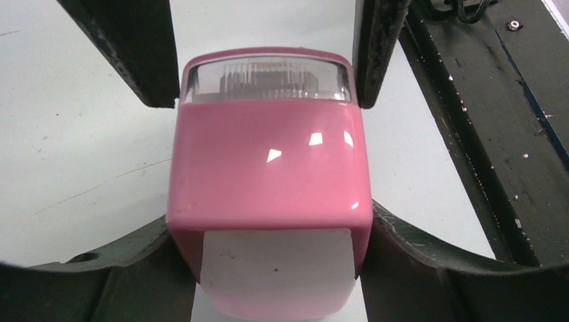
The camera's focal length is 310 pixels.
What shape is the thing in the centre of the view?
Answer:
Boxy with rounded corners
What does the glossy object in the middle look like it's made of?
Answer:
Shiny plastic, partly clear
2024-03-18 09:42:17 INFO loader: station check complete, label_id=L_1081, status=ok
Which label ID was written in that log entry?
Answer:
The label ID in the log entry is L_1081.
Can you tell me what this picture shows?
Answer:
A close-up of a glossy pink and white object with a clear window at one end, among black gripper parts over a scuffed white surface with a dark strip on the right.
Which sits further from the lens, the spot at (x=267, y=80) or point (x=59, y=220)? Return JSON.
Answer:
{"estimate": "point (x=59, y=220)"}
